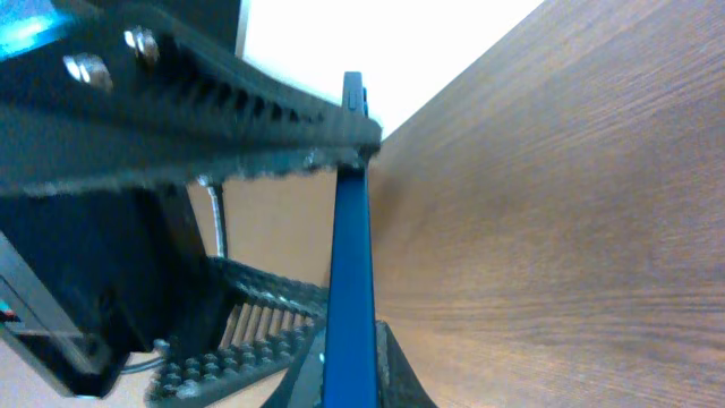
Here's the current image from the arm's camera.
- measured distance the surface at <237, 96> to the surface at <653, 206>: 27 cm
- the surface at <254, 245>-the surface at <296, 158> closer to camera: the surface at <296, 158>
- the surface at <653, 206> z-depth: 24 cm
